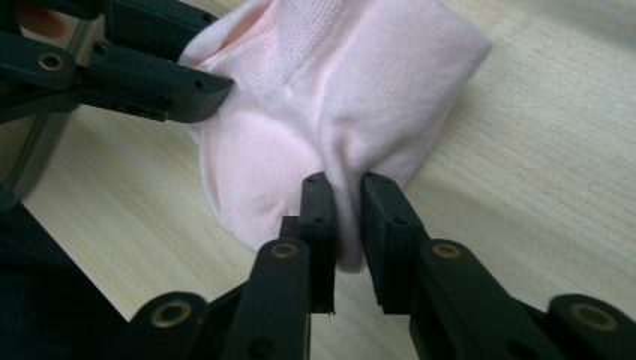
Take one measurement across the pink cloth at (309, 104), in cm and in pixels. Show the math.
Physical size ≈ 7.6 cm
Edge pixels: (197, 38), (415, 167)
Apparent size = √((415 - 197)² + (167 - 38)²) = 253 px
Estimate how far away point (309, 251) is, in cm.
7.0
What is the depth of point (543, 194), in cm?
9.8
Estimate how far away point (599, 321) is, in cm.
5.1
